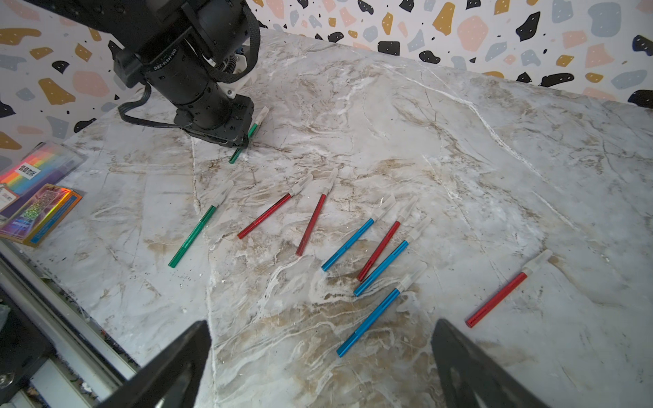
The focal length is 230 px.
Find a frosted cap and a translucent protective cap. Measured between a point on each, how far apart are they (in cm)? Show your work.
Frosted cap: pixel (379, 211), depth: about 32.2 cm
Translucent protective cap: pixel (300, 184), depth: about 35.8 cm
Difference in the image plane: about 12.1 cm
Depth difference = 35.8 - 32.2 = 3.6 cm
Straight-line distance = sqrt(difference in the image plane^2 + depth difference^2) = sqrt(12.1^2 + 3.6^2) = 12.6 cm
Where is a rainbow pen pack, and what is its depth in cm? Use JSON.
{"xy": [51, 160], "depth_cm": 40.7}
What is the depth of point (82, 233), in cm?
34.6
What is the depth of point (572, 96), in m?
0.44
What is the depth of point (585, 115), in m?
0.41
